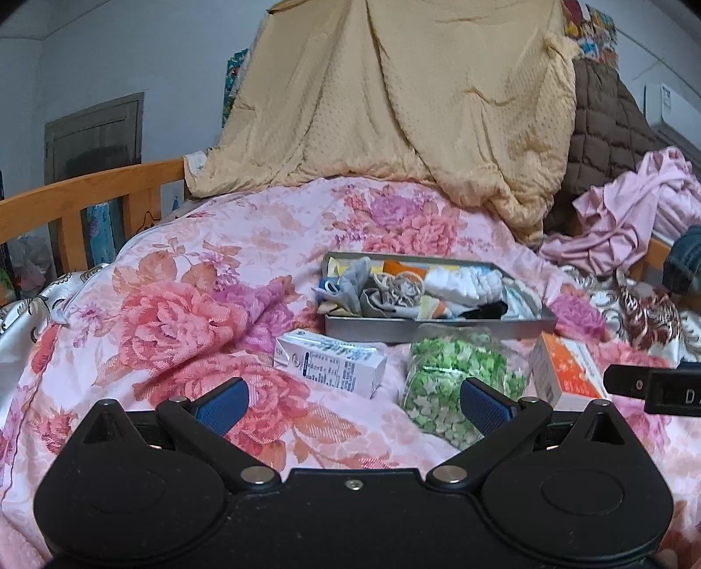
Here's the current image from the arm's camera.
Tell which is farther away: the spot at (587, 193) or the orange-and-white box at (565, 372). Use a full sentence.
Of the spot at (587, 193) and the orange-and-white box at (565, 372), the one with the larger depth is the spot at (587, 193).

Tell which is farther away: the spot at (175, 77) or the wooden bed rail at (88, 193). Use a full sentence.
Of the spot at (175, 77) and the wooden bed rail at (88, 193), the one with the larger depth is the spot at (175, 77).

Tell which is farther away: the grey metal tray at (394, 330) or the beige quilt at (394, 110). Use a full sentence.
Of the grey metal tray at (394, 330) and the beige quilt at (394, 110), the one with the larger depth is the beige quilt.

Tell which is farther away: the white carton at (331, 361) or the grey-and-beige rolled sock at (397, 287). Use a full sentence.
Of the white carton at (331, 361) and the grey-and-beige rolled sock at (397, 287), the one with the larger depth is the grey-and-beige rolled sock.

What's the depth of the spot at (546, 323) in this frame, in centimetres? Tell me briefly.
The spot at (546, 323) is at a depth of 43.7 cm.

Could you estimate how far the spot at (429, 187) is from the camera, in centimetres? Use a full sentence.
The estimated depth of the spot at (429, 187) from the camera is 85.8 cm.

